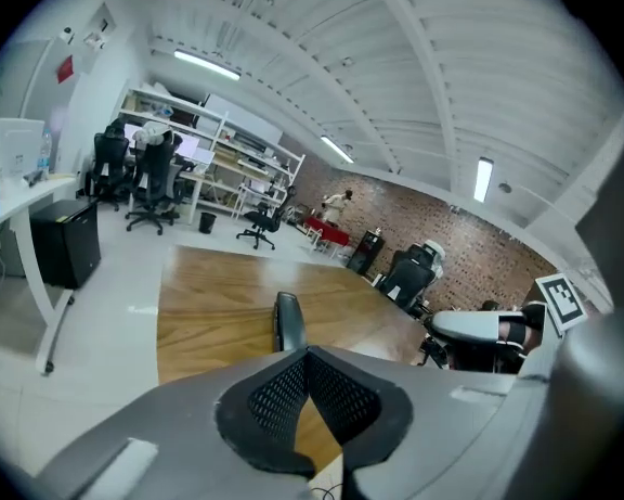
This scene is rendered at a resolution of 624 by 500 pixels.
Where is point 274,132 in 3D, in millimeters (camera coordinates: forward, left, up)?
(5217, 1313, 4319)

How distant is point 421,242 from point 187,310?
364.4cm

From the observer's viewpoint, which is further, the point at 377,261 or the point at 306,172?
the point at 306,172

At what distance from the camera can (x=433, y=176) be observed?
2813 mm

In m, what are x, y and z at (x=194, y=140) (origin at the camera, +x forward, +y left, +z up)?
(1.905, 1.770, 1.717)

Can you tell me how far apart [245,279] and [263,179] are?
319.8 centimetres

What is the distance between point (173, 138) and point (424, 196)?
415.2 cm

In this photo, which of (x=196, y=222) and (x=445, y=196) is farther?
(x=445, y=196)

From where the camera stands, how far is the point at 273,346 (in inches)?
10.25

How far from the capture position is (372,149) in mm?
3294

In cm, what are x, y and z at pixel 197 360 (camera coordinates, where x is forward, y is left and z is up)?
(16.9, 15.9, -15.4)

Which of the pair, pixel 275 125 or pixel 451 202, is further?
pixel 275 125

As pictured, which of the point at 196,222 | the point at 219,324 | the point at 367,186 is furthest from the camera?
the point at 367,186

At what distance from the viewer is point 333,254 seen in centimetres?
358.7

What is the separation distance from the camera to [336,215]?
346.4cm

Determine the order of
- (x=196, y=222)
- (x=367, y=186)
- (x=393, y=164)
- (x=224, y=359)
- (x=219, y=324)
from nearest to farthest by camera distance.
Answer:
1. (x=224, y=359)
2. (x=219, y=324)
3. (x=196, y=222)
4. (x=393, y=164)
5. (x=367, y=186)

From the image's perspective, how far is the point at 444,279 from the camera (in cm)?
256.8

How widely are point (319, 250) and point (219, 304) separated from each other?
3.60 meters

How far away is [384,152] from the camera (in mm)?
2910

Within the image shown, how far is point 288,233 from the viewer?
396.0 cm

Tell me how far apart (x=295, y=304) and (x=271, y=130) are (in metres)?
6.68

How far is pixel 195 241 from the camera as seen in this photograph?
1.67 meters

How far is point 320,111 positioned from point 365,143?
1117mm
